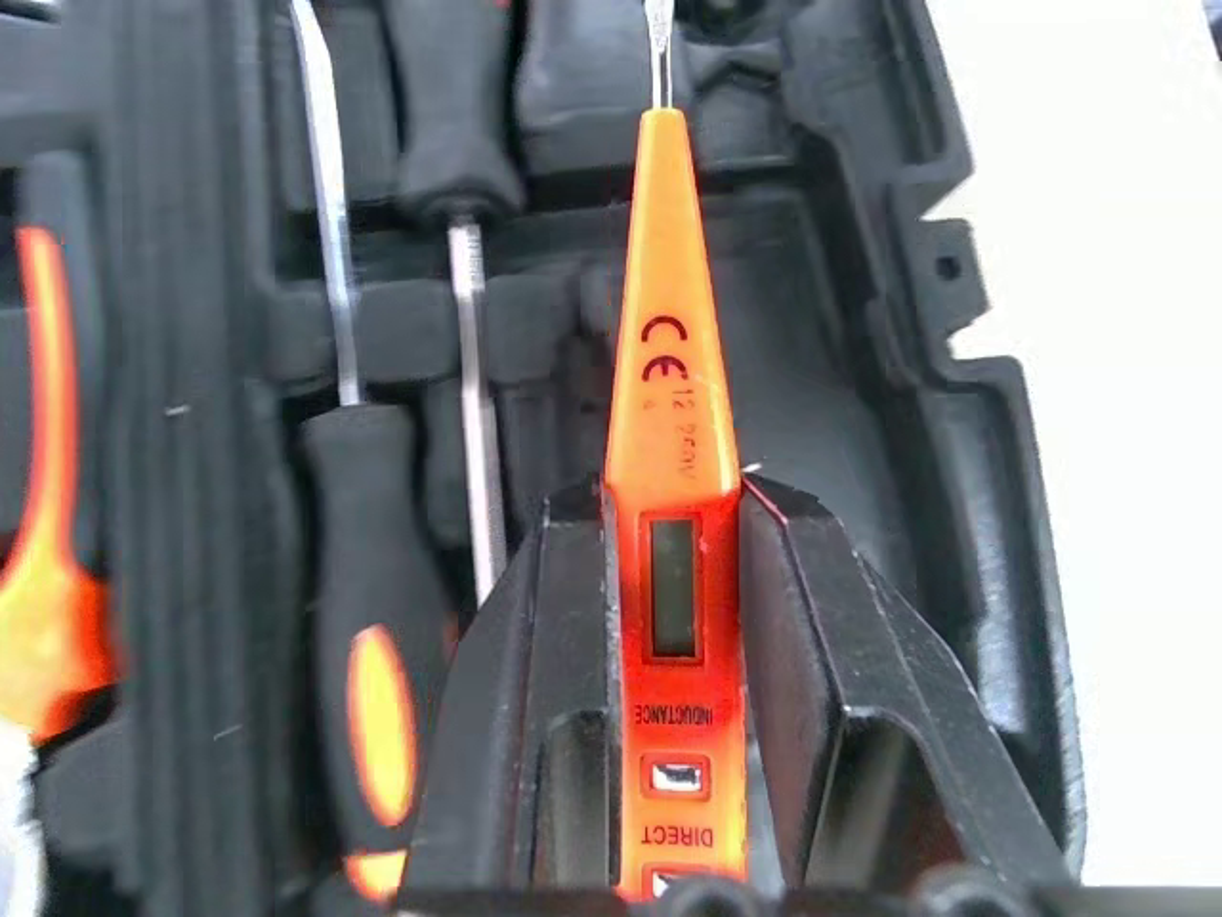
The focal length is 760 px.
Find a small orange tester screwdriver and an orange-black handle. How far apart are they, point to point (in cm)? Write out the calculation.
Small orange tester screwdriver: pixel (657, 363), depth ≈ 9.2 cm
Orange-black handle: pixel (373, 669), depth ≈ 12.3 cm
Difference across the image ≈ 6.4 cm
Depth difference = 12.3 − 9.2 = 3.1 cm
Distance = √(difference across the image² + depth difference²) = √(6.4² + 3.1²) = 7.1 cm
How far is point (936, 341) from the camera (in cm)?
13.7
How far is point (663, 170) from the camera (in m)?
0.10
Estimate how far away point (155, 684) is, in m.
0.12
